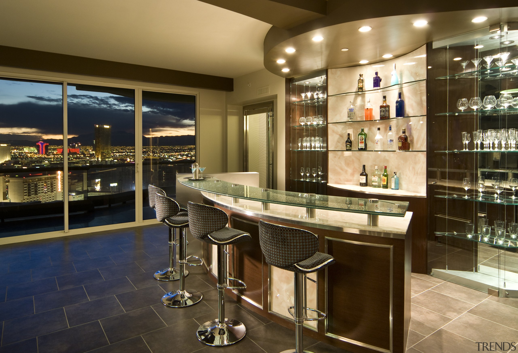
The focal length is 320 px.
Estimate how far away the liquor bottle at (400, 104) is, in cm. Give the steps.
Endpoints: (400, 92), (399, 117)
Physical span ≈ 32.7 cm
Span in the image = √((400 − 399)² + (117 − 92)²) = 25 px
Depth = focal length × physical span ÷ span in the image = 320 × 32.7 ÷ 25 = 418.6 cm
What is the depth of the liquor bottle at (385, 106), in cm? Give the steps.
Endpoints: (384, 95), (384, 119)
Physical span ≈ 32.1 cm
Span in the image = 119 − 95 = 24 px
Depth = focal length × physical span ÷ span in the image = 320 × 32.1 ÷ 24 = 428.0 cm
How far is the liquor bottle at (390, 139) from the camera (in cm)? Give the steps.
Endpoints: (390, 124), (390, 150)
Physical span ≈ 34.7 cm
Span in the image = 150 − 124 = 26 px
Depth = focal length × physical span ÷ span in the image = 320 × 34.7 ÷ 26 = 427.1 cm
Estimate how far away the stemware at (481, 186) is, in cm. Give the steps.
Endpoints: (481, 176), (480, 199)
Physical span ≈ 25.7 cm
Span in the image = √((481 − 480)² + (199 − 176)²) = 23 px
Depth = focal length × physical span ÷ span in the image = 320 × 25.7 ÷ 23 = 357.6 cm
